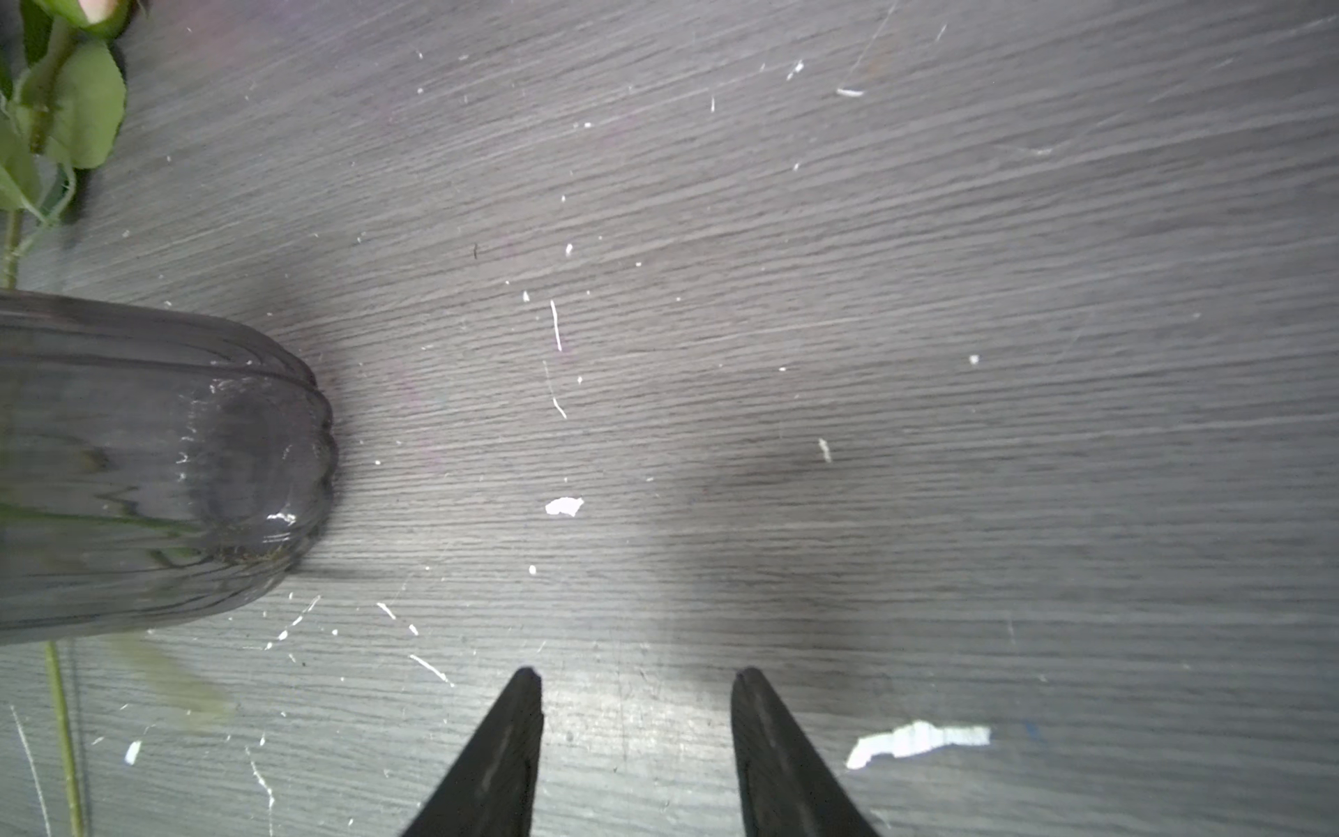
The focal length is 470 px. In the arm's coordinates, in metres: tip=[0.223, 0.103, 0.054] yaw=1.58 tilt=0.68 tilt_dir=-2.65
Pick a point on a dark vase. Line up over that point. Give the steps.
Dark vase: at (169, 446)
Where the gripper would land: (692, 626)
Error right in the picture ~ -0.145 m
Error up in the picture ~ 0.049 m
Picture right, in the arm's axes = (cos(yaw), sin(yaw)) = (cos(1.58), sin(1.58)) = (-0.009, 1.000)
Picture up, in the arm's axes = (-sin(yaw), cos(yaw)) = (-1.000, -0.009)
Move = error right * picture right + error up * picture up = -0.145 * (-0.009, 1.000) + 0.049 * (-1.000, -0.009) = (-0.048, -0.145) m
New position = tip + move = (0.223, 0.103) + (-0.048, -0.145) = (0.175, -0.042) m
Distance to move = sqrt((-0.048)**2 + (-0.145)**2) = 0.153 m
Lined up already (within 0.02 m)? 0.153 >= 0.02, so no
